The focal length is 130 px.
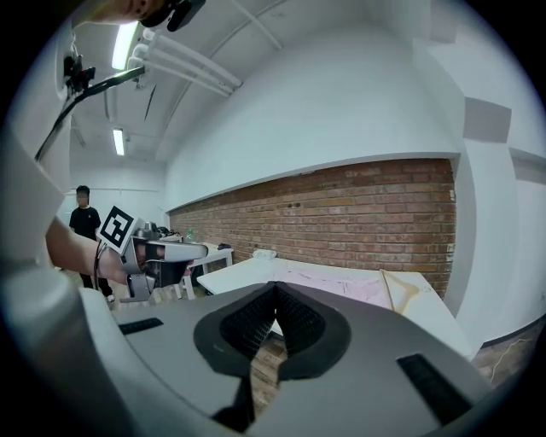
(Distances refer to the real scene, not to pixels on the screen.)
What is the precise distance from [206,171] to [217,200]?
0.410m

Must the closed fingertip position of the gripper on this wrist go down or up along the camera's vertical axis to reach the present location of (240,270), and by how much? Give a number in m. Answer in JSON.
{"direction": "down", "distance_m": 0.279}

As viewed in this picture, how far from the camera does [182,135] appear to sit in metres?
2.299

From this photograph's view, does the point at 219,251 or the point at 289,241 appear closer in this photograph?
the point at 289,241

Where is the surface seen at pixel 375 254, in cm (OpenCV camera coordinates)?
(60.6, 20.9, 66.1)

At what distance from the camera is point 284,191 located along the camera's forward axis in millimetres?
1027

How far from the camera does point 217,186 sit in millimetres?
1384

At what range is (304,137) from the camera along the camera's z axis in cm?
75.7

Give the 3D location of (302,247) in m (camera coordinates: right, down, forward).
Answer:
(0.197, 0.201, 0.954)

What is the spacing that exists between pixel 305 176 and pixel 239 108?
1143 millimetres

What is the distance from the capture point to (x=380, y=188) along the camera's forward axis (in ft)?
2.089

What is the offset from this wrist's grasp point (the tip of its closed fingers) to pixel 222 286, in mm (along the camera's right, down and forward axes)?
(-273, 287, 491)

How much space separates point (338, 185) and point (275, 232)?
618mm

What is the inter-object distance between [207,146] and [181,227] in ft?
7.265

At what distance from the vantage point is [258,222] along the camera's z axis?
1.210m

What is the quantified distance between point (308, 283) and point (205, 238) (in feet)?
6.124

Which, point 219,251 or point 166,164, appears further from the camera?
point 166,164

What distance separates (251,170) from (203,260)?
0.967m

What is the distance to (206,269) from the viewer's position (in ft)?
6.111

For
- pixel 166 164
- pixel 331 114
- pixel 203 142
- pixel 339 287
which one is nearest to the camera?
pixel 339 287

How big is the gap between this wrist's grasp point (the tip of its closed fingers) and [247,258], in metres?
1.290

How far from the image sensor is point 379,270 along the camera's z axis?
628mm

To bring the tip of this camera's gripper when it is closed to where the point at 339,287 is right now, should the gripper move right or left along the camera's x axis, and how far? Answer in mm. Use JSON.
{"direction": "right", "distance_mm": 294}

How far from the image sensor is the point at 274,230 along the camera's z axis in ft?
3.614

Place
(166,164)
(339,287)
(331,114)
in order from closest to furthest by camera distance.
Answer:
1. (339,287)
2. (331,114)
3. (166,164)

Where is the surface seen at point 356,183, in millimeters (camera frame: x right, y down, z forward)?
(499, -230, 718)

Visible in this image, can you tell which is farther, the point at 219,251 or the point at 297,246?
the point at 219,251
